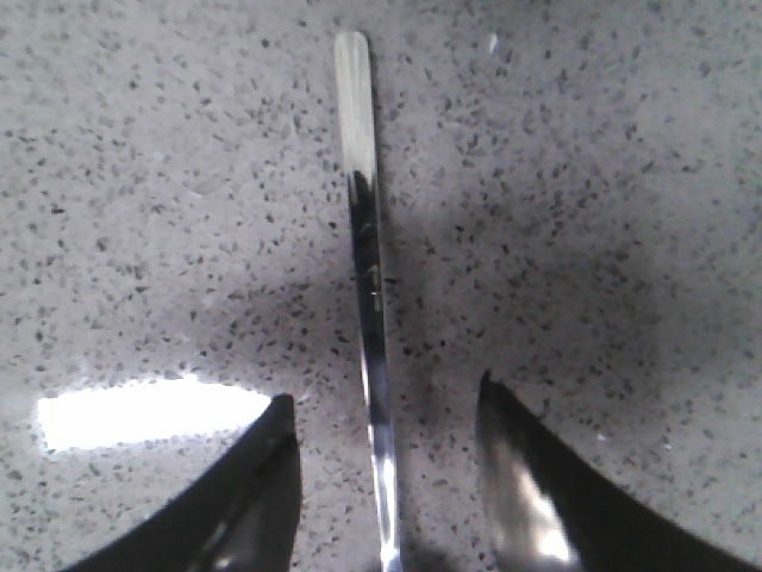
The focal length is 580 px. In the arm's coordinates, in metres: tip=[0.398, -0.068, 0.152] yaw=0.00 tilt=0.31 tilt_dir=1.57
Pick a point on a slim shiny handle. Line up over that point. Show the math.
Slim shiny handle: pixel (363, 238)
Going straight down, the gripper lands at: (390, 386)
Error right in the picture ≈ -0.006 m
Error up in the picture ≈ 0.039 m
Picture right, in the arm's axes = (cos(yaw), sin(yaw)) = (cos(0.00), sin(0.00)) = (1.000, 0.000)
Picture up, in the arm's axes = (-sin(yaw), cos(yaw)) = (0.000, 1.000)
Move = error right * picture right + error up * picture up = -0.006 * (1.000, 0.000) + 0.039 * (0.000, 1.000) = (-0.006, 0.039) m
New position = tip + move = (0.398, -0.068) + (-0.006, 0.039) = (0.392, -0.029) m
Distance to move = sqrt((-0.006)^2 + 0.039^2) = 0.039 m
Lined up to begin with (within 0.02 m)? 0.039 >= 0.02, so no
